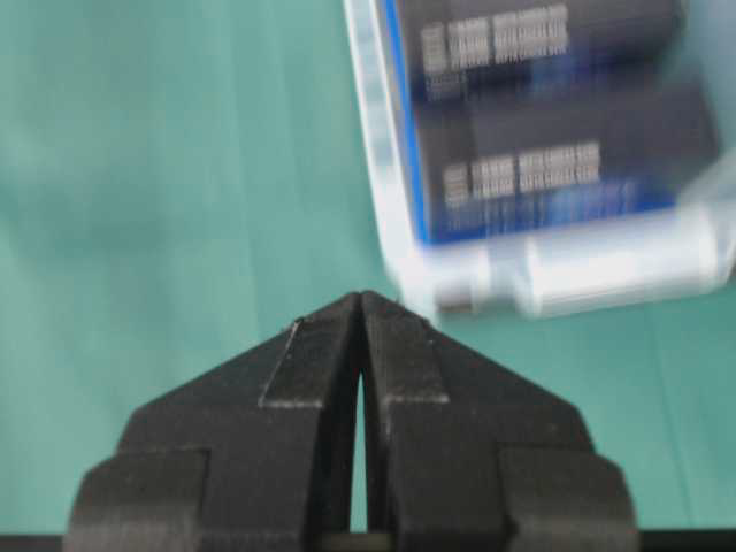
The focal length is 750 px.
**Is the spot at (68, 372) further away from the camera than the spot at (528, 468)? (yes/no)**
Yes

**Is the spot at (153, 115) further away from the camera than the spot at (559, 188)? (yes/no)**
Yes

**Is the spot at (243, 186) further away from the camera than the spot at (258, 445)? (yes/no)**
Yes

